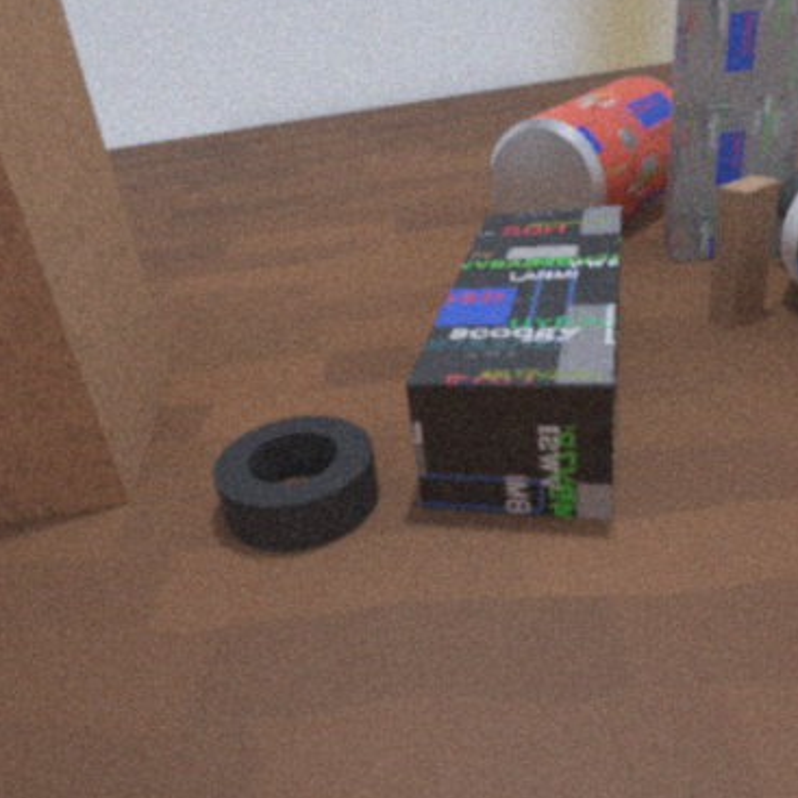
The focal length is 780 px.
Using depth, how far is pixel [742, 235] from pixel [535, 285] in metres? 0.099m
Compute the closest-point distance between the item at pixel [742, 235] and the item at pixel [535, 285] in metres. 0.037m
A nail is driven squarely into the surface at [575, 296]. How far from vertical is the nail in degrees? 0°
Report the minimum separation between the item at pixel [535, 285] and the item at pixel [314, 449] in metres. 0.016m
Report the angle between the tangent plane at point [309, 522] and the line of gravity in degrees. 0°
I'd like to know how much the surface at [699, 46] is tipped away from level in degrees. 90°
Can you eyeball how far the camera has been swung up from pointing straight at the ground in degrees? 61°
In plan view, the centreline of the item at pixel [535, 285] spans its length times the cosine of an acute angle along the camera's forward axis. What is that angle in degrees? 18°
